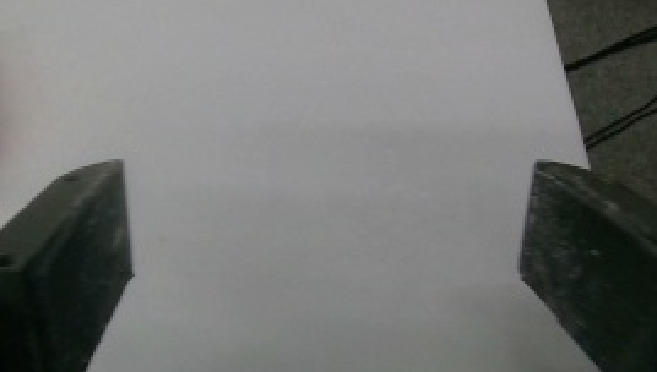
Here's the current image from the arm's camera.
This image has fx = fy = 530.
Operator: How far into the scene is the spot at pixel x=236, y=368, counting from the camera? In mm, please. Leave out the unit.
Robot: 115
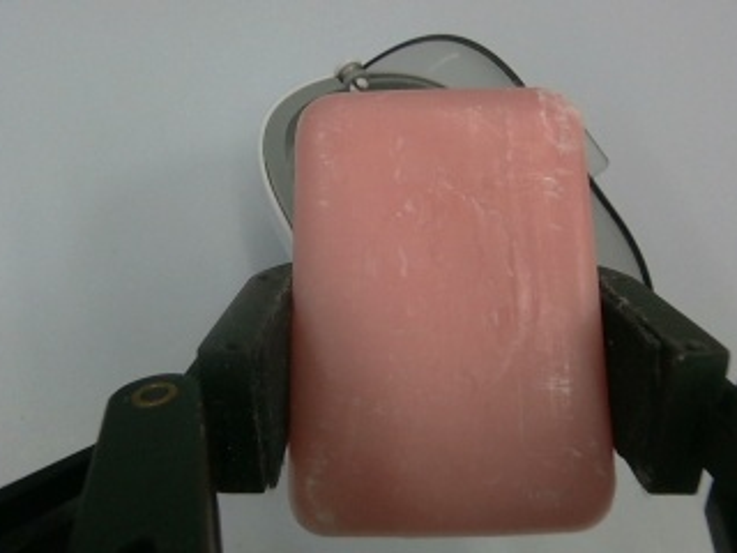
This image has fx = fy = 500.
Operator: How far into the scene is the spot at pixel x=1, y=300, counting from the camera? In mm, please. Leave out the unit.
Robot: 185
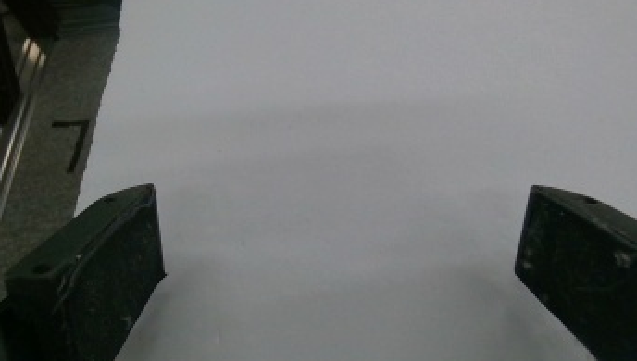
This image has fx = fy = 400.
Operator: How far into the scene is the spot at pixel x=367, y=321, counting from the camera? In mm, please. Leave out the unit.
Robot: 122
